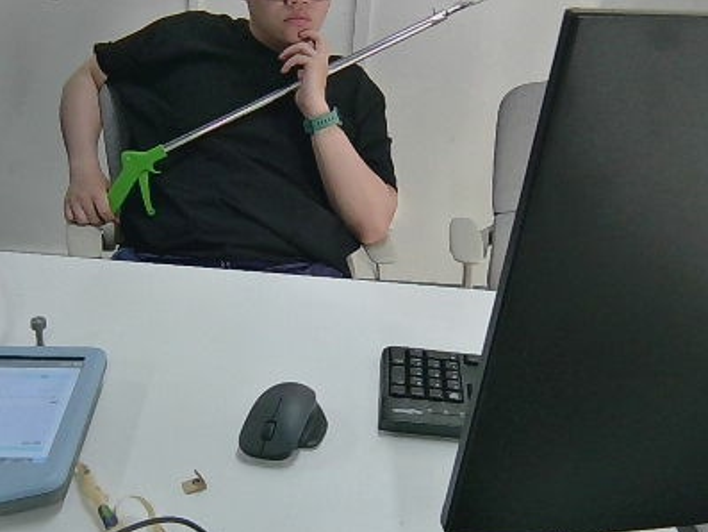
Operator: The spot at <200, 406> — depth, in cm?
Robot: around 82 centimeters
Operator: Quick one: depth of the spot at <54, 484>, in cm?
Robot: around 66 centimeters
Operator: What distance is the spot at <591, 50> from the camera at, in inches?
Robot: around 14 inches
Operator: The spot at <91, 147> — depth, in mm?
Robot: around 1514 millimeters
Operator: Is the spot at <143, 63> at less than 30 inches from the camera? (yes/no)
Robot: no
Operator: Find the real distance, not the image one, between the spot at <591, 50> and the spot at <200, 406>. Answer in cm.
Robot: around 58 centimeters
